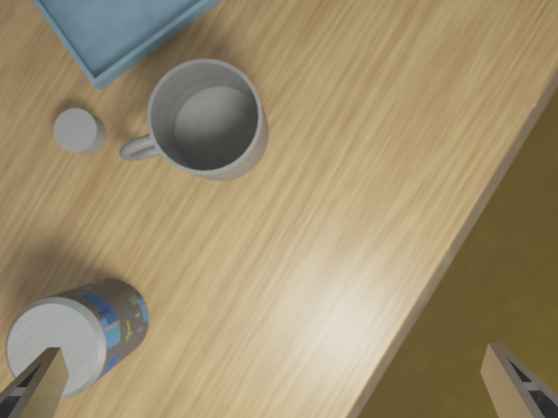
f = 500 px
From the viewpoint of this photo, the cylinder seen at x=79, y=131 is 445 millimetres away.
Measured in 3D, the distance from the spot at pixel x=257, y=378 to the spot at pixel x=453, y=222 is 229 millimetres.
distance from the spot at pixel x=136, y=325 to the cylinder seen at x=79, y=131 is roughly 178 millimetres
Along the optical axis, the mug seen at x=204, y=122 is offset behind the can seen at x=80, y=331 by 104 millimetres.
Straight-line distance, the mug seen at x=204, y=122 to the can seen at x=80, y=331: 209 millimetres.
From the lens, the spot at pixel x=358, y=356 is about 454 millimetres away.
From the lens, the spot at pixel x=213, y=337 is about 460 millimetres away.
